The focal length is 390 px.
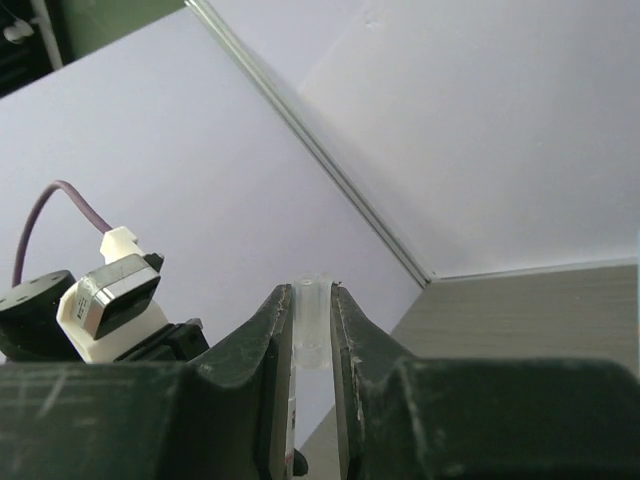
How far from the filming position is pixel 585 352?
53.6 cm

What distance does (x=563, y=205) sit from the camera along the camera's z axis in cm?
65.4

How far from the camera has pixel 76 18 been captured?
1.593 meters

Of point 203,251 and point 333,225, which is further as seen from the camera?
point 333,225

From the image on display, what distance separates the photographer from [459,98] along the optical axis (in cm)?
65.6

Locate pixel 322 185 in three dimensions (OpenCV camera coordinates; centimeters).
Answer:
(2.0, -15.2, 101.2)

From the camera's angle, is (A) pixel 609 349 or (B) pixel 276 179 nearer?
(A) pixel 609 349

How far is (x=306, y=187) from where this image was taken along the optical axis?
99.3 centimetres

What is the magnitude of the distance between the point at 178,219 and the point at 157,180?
95 mm

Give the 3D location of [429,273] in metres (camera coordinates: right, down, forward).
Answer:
(0.309, 0.078, 1.057)

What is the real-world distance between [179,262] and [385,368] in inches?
32.64

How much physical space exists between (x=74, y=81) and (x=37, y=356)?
0.749 m

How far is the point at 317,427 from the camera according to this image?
0.846 meters

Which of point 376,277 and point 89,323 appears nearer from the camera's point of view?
point 89,323

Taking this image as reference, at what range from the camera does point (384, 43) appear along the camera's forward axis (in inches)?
27.09

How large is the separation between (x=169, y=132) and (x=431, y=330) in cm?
72.3

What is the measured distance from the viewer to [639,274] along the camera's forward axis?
0.580m
